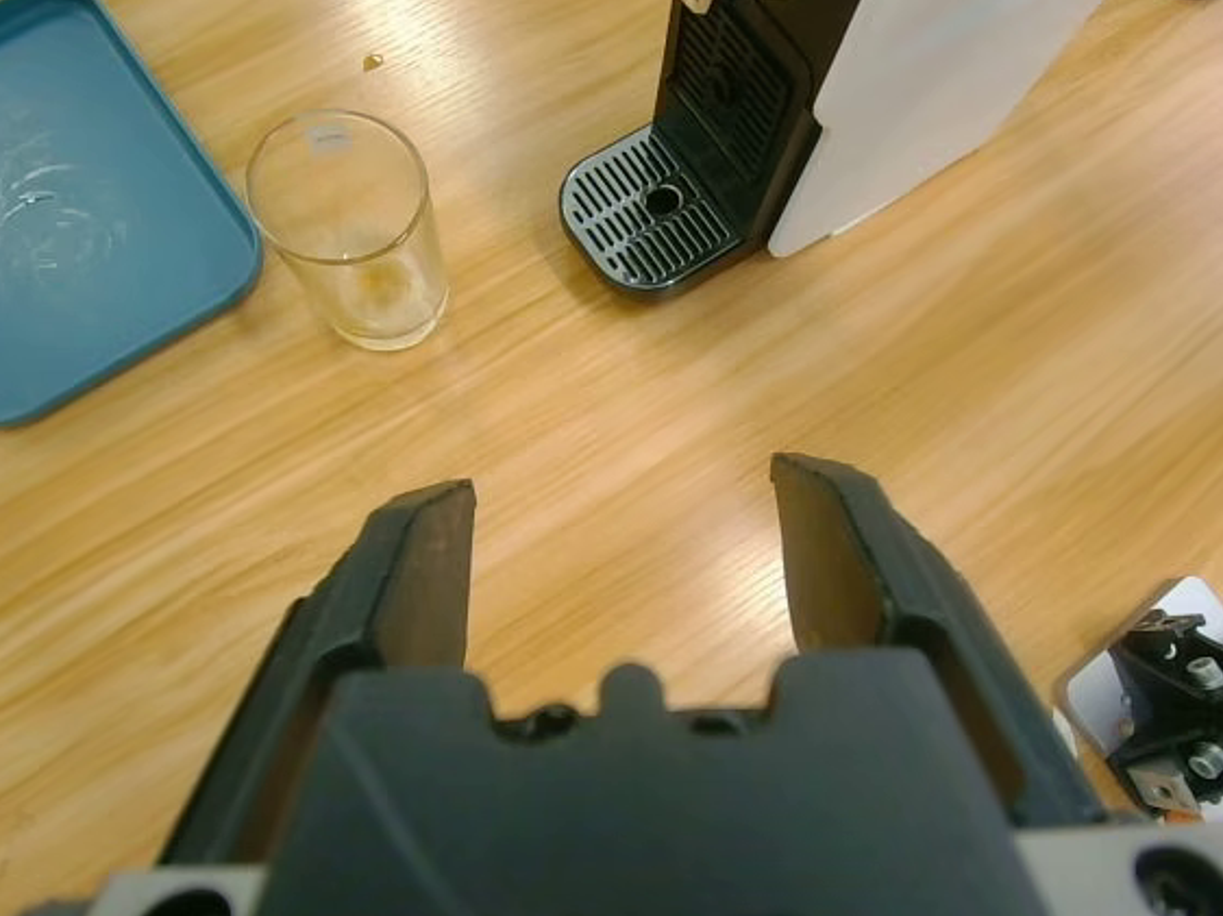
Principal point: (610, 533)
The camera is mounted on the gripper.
so where's the grate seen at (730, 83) relative to the camera? x, y, z please, in cm, axes x right, y down, z forward.
=> 5.2, -19.6, 28.0
